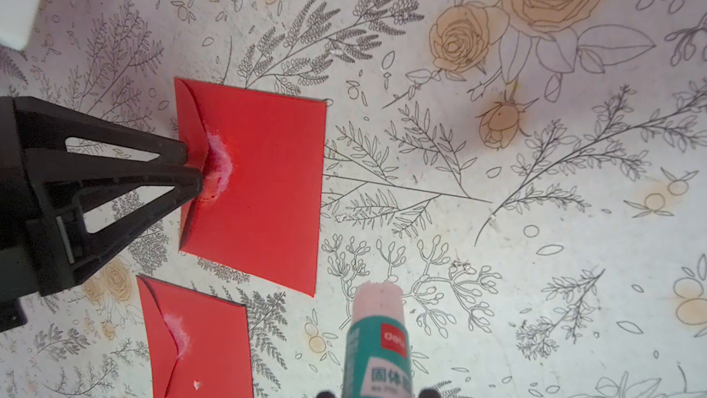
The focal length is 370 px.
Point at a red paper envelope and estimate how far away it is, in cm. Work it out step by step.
Position in the image: (251, 135)
Edges: (239, 269), (250, 91)
Size in pixels = sqrt((250 - 239)^2 + (269 - 91)^2) = 178 px
Real size ≈ 10.5 cm
Depth = focal length * real size / size in pixels = 370 * 10.5 / 178 = 21.8 cm
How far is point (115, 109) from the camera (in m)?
0.255
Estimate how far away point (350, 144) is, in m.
0.193
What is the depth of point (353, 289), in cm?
21.1
